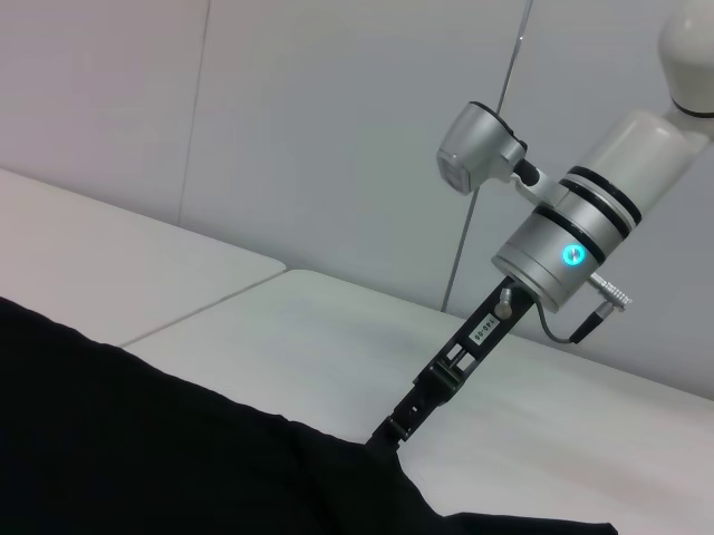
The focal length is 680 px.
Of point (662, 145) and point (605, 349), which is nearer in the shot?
point (662, 145)

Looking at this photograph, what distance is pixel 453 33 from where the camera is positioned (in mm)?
781

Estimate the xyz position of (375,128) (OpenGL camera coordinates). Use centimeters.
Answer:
(3.2, 17.5, -83.2)

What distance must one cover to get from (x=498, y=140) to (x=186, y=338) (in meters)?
0.326

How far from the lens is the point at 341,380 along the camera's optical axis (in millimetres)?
597

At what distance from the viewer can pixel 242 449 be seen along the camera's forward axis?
1.464 feet

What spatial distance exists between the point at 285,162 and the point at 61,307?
0.364 m

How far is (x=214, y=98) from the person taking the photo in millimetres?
892

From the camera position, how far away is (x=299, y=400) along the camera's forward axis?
21.51 inches

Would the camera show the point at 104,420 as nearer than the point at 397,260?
Yes

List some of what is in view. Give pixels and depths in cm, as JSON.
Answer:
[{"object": "shirt", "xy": [169, 447], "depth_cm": 43.3}, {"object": "pale wall", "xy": [280, 134], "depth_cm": 87.4}]

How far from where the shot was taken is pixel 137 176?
3.130ft

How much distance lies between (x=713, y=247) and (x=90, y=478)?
0.660 metres

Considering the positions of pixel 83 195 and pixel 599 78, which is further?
pixel 83 195

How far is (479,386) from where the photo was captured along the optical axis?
0.651 meters

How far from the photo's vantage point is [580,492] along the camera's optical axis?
50.7cm

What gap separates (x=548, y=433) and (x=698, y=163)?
0.354 m

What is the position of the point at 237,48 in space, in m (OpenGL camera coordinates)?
(-0.143, 0.284, -0.868)
